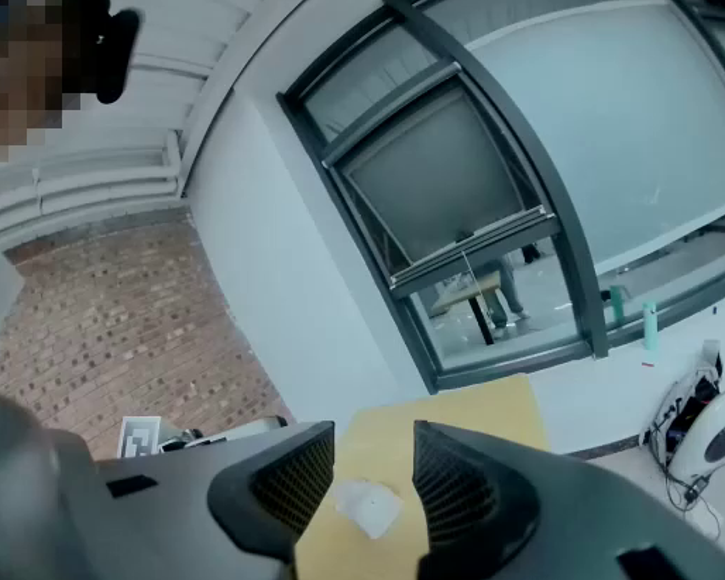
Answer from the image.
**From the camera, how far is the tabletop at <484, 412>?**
Roughly 0.43 metres.

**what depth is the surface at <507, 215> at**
1.06 metres from the camera.

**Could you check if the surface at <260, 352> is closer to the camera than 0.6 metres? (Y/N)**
N

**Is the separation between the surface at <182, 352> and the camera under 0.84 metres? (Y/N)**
N

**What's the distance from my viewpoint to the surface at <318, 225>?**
I'd say 0.98 metres.

